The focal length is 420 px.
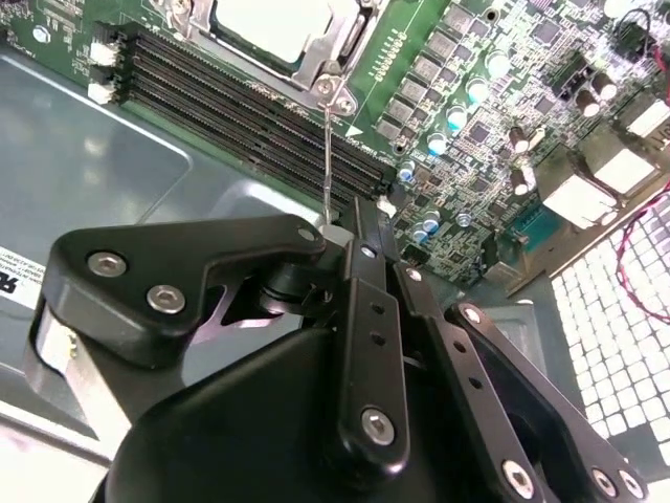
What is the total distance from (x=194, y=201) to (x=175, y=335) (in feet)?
0.478

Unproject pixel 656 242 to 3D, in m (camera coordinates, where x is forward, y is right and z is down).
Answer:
(0.146, 0.115, -0.002)

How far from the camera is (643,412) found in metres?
0.123

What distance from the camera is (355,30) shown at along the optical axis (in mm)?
169

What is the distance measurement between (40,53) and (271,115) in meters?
0.124

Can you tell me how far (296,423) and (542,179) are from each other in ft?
0.544

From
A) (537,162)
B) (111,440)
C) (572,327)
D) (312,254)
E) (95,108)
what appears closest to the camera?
(111,440)

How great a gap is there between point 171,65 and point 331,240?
0.437 feet

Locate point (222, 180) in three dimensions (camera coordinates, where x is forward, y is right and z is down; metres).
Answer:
(0.222, -0.060, -0.036)

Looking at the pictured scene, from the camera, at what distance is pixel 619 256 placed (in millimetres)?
155

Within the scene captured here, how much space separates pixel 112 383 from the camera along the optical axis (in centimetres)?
6.7

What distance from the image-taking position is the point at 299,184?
22.7cm

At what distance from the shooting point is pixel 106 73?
0.625 ft

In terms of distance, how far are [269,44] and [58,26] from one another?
111 mm

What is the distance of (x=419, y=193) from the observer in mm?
217

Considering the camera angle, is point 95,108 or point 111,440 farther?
point 95,108

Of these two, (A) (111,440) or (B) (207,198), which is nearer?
(A) (111,440)

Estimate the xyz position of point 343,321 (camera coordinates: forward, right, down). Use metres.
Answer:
(0.087, 0.002, 0.015)

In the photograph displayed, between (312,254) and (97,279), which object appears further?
(312,254)

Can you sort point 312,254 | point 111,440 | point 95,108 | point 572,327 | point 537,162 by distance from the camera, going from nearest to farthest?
point 111,440
point 312,254
point 572,327
point 537,162
point 95,108

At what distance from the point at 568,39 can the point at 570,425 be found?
0.472 feet

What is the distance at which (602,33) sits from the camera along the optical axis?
0.511ft

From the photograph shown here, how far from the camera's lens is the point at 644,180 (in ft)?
0.521
